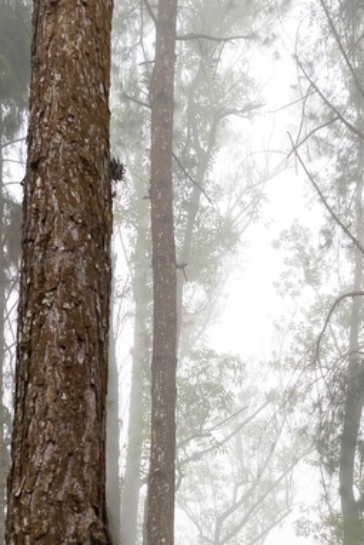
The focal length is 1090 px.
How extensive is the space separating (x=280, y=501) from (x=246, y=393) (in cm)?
377

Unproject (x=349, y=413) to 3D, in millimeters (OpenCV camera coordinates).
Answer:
(1752, 1477, 11350)

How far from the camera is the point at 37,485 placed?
3.69 m

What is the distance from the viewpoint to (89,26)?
447cm

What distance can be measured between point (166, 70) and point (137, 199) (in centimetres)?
938

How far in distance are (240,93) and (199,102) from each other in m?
0.93

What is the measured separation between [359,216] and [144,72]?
4.38 metres

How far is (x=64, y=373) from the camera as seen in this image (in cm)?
382

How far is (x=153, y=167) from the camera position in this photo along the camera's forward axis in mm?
12490

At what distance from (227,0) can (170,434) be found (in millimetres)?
14069

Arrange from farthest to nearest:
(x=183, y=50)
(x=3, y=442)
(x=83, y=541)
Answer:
(x=183, y=50) → (x=3, y=442) → (x=83, y=541)

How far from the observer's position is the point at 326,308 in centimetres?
2357

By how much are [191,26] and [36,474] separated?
19.5m

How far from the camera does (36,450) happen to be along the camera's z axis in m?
3.73

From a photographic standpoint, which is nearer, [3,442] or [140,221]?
[3,442]

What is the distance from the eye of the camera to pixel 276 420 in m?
30.6

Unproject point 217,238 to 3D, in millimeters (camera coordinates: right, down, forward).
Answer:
(748, -692, 22834)

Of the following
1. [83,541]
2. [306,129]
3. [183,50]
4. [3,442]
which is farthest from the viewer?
[183,50]

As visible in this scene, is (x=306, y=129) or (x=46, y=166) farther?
(x=306, y=129)

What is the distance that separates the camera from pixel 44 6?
14.8 feet

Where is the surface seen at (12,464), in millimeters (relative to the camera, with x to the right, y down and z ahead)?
(-593, 673, 3855)

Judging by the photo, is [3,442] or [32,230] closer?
[32,230]

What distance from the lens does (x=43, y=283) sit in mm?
3959
